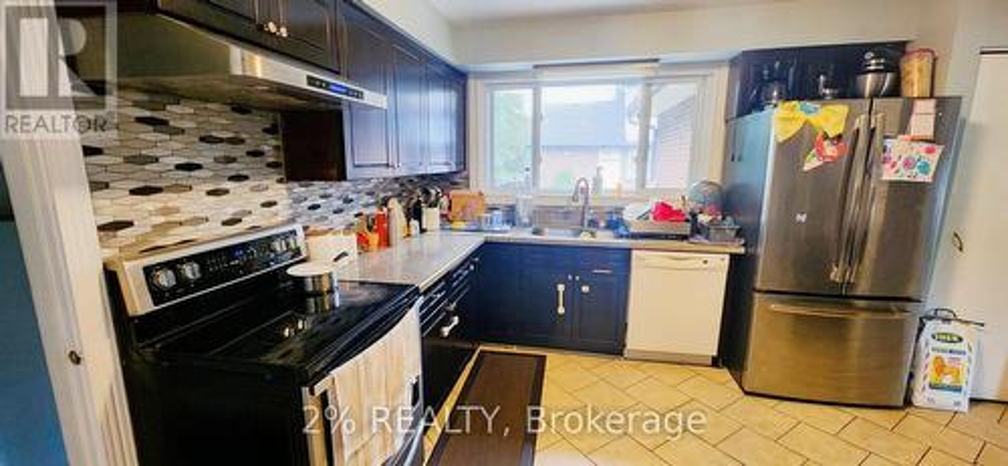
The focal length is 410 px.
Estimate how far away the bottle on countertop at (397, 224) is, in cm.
262.4
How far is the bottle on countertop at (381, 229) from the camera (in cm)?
253.2
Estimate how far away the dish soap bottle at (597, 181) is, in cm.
328.1
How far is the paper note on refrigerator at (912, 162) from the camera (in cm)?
203.9
